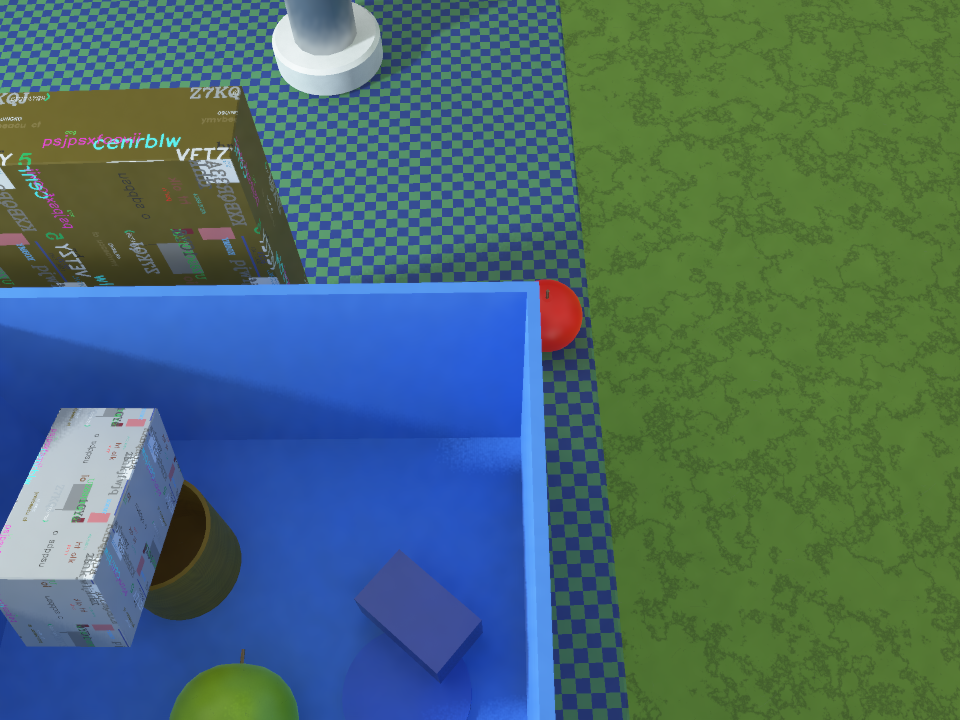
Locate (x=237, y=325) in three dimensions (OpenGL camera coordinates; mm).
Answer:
(-155, 22, -581)

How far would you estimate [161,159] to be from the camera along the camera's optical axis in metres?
0.49

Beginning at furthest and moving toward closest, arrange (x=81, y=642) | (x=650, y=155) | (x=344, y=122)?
(x=650, y=155) → (x=344, y=122) → (x=81, y=642)

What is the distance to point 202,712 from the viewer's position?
56.4 cm

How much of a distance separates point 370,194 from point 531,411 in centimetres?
42.3

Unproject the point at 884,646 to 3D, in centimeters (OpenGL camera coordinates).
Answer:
(57.8, -40.9, -129.6)

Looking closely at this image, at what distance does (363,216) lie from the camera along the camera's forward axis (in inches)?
33.51

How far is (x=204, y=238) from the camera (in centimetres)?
55.4

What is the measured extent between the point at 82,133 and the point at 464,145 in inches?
17.61

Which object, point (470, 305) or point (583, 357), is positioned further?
point (583, 357)

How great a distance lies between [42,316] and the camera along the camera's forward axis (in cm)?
57.1

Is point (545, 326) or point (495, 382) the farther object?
point (545, 326)

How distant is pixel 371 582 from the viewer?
638 millimetres

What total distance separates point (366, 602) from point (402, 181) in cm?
41.5

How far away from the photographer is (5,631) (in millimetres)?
671

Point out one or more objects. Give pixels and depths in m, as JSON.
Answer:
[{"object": "box", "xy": [89, 528], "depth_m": 0.517}]

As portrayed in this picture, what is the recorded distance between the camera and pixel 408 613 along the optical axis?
0.63m

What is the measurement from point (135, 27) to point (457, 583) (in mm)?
702
